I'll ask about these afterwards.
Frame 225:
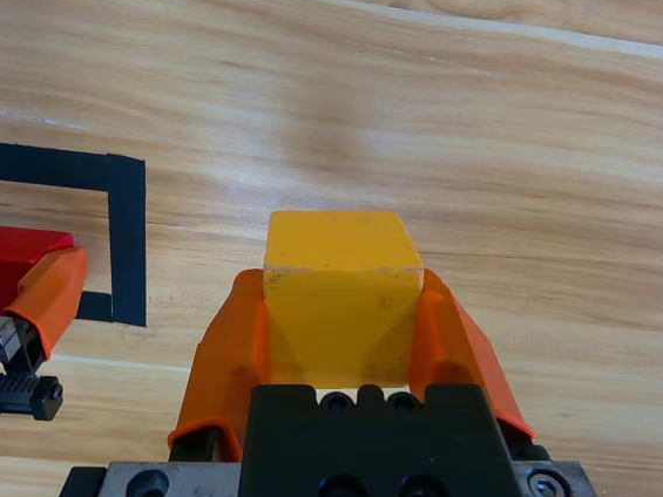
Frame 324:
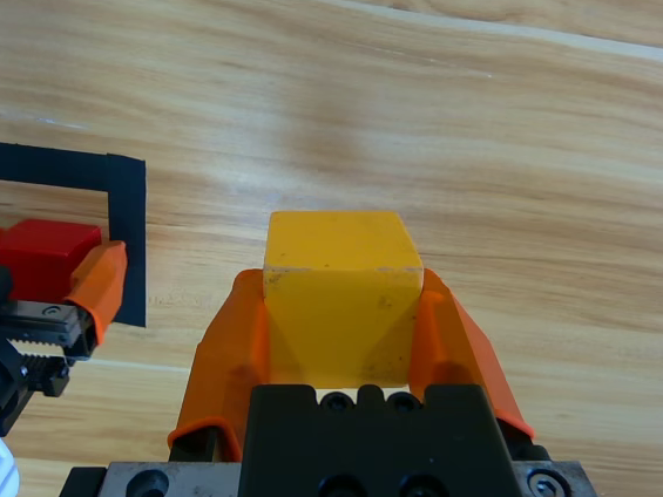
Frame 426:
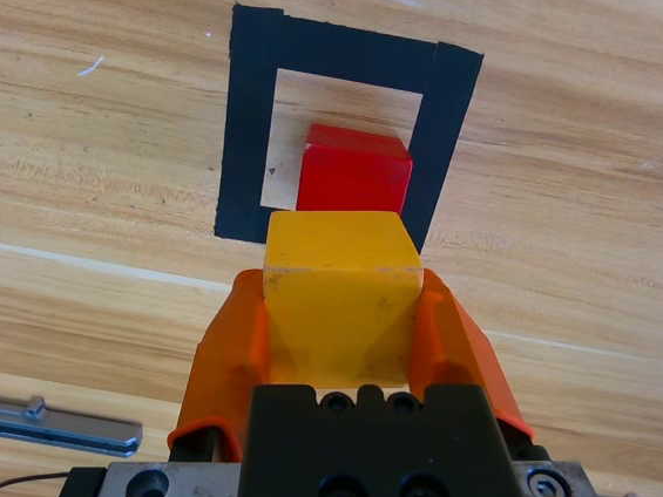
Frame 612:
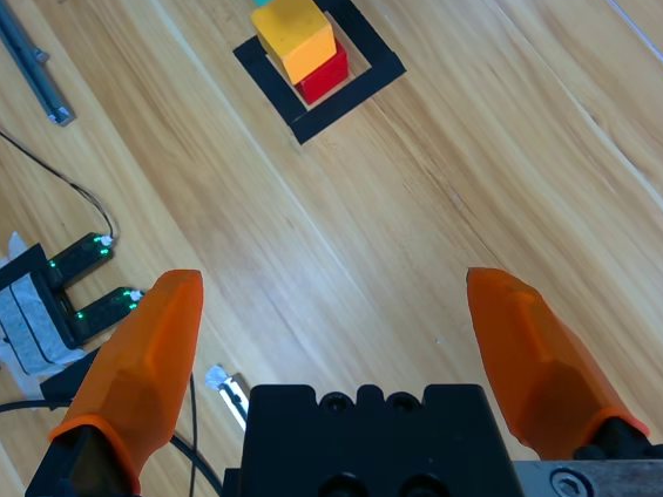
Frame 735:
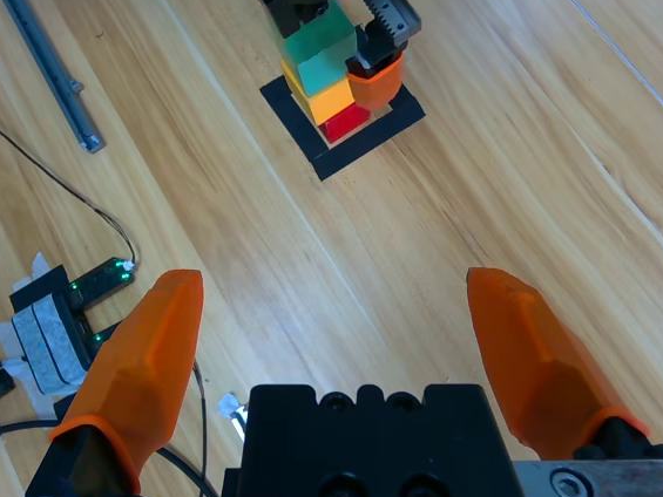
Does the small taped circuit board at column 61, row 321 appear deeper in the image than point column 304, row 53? yes
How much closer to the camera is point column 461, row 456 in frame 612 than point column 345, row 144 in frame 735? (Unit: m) 0.315 m
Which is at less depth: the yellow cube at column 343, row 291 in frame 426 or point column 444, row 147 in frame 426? the yellow cube at column 343, row 291 in frame 426
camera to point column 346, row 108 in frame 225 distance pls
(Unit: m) 0.232 m
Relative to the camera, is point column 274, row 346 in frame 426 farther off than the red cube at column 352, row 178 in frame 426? no
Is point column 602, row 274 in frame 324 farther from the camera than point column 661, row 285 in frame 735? no
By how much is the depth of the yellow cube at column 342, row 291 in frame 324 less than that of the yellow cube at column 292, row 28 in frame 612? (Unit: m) 0.178 m
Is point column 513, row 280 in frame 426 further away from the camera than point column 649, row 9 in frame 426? yes
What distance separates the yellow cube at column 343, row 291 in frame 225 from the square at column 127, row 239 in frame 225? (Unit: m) 0.177 m
